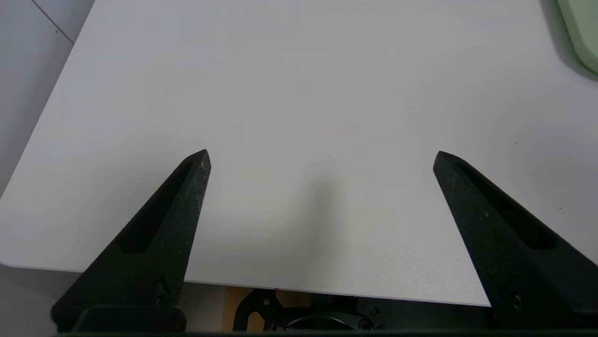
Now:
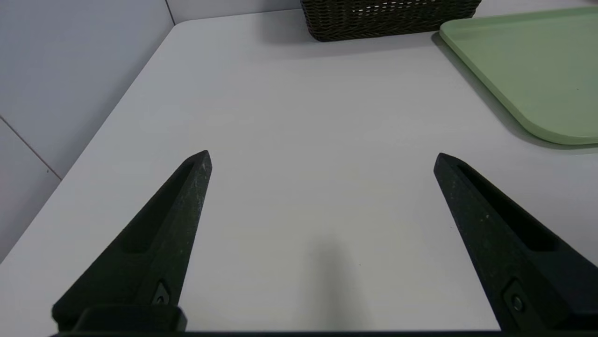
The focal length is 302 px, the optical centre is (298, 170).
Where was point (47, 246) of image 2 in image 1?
[76, 117]
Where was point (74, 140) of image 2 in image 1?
out of view
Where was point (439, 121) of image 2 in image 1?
[488, 35]
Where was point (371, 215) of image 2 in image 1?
[395, 131]
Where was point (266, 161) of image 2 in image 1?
[294, 55]
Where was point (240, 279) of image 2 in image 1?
[264, 174]
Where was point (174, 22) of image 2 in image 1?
out of view
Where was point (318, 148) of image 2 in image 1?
[352, 48]
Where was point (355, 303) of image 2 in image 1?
[366, 209]
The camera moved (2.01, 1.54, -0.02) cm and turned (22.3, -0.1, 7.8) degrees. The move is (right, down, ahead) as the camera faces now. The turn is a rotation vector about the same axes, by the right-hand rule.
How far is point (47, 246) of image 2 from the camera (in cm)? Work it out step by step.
Same point in image 1: (76, 117)
Lens distortion: small
Corrected for the turn = (76, 117) rotated by (-22.3, 0.1, -7.8) degrees = (74, 268)
Disparity in x = 74 − 47 = 27 px
Pixels from centre = 74 − 298 = -224 px
Depth = (focal length × move right − pixels from centre × move ahead) ÷ disparity = (302 × 2.01 − (-224) × (-0.02)) ÷ 27 = (607.02 − 4.48) ÷ 27 = 602.54 ÷ 27 = 22.3 cm
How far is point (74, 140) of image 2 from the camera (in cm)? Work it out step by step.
Same point in image 1: out of view, so can't triangulate
Depth ≈ 31.4 cm
